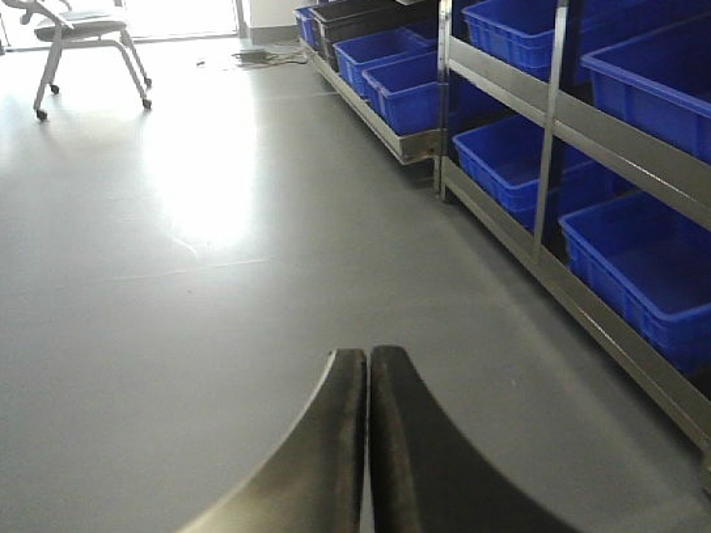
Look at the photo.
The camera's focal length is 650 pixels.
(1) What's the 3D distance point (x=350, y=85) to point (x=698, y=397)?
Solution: About 6.7 feet
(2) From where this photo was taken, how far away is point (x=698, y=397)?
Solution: About 3.9 feet
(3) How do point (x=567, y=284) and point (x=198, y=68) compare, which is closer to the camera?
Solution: Point (x=567, y=284)
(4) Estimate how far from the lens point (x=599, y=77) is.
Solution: About 4.2 feet
